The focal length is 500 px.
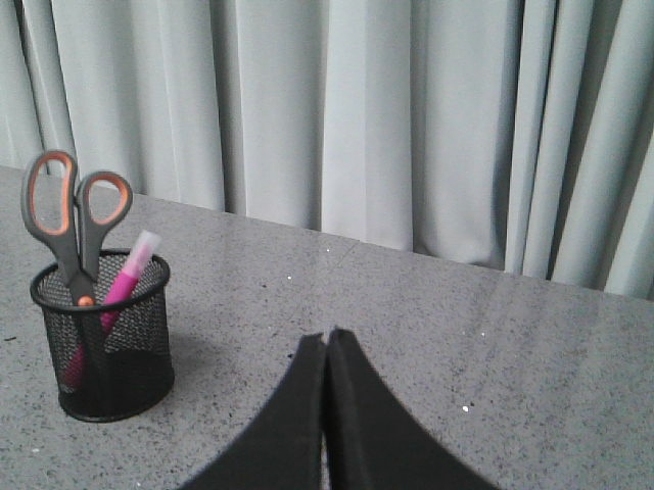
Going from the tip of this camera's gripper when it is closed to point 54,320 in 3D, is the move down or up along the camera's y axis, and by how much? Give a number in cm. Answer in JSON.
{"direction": "down", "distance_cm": 2.3}

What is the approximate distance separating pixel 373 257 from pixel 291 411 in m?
0.546

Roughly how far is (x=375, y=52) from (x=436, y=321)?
1.004 feet

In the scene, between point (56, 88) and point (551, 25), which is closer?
point (551, 25)

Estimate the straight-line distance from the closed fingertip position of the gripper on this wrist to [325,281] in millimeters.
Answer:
445

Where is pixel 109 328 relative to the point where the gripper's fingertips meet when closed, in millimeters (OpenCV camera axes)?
(-144, 29, 209)

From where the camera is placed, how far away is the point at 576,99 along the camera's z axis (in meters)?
0.552

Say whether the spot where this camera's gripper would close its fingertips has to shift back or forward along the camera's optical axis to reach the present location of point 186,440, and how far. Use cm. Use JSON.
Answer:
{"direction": "forward", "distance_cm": 22.6}

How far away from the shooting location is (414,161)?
63.8cm

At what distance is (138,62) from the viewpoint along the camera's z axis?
73.9cm

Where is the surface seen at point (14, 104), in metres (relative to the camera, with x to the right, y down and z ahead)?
(-0.501, -0.206, 0.800)

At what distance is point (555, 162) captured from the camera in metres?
0.569

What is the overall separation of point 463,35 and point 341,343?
0.549 metres

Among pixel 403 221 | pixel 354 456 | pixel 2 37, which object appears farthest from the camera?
pixel 2 37

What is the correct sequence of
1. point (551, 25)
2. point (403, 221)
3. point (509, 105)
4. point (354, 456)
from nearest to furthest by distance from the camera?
1. point (354, 456)
2. point (551, 25)
3. point (509, 105)
4. point (403, 221)

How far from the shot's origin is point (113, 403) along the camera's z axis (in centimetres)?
34.7

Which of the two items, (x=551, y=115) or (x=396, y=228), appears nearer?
(x=551, y=115)

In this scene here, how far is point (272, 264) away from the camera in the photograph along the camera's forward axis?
0.589 meters

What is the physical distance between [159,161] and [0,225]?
230mm

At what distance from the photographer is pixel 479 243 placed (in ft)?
2.162

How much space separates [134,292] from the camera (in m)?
0.388

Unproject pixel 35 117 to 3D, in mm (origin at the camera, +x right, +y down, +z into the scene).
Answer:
(-479, -189, 817)

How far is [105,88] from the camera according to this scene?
2.411ft

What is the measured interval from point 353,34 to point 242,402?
418 millimetres

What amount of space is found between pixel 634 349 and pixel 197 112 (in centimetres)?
58.4

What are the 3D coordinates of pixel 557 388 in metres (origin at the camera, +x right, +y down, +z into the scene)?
(0.186, 0.127, 0.415)

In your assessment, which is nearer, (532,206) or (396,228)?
(532,206)
